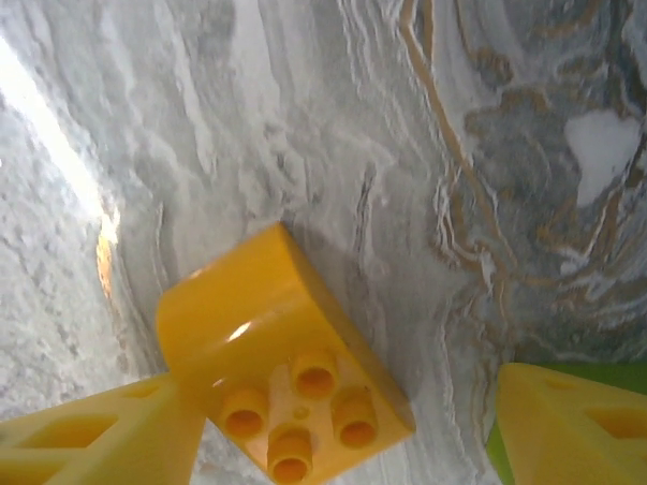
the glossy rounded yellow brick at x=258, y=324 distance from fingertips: 2.9 cm
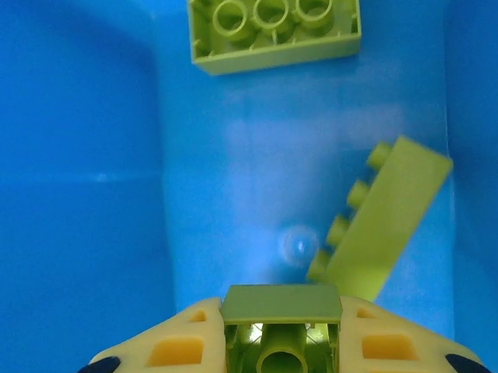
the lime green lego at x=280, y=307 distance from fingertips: 1.4 cm
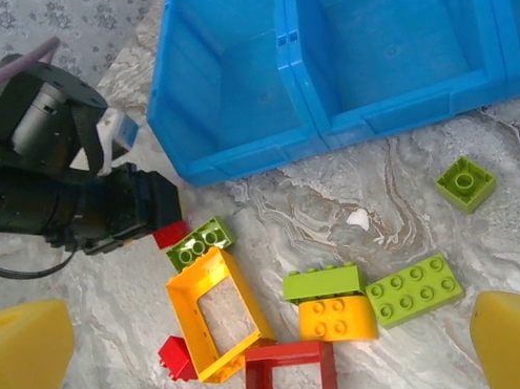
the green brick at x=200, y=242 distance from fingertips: 32.4 cm
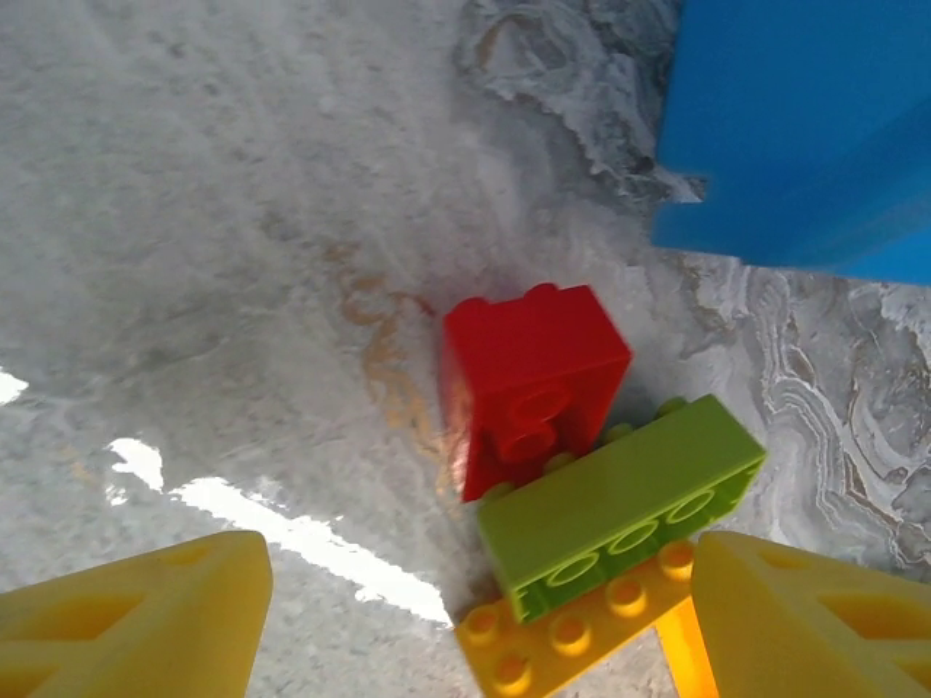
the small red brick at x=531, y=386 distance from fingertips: 3.2 cm
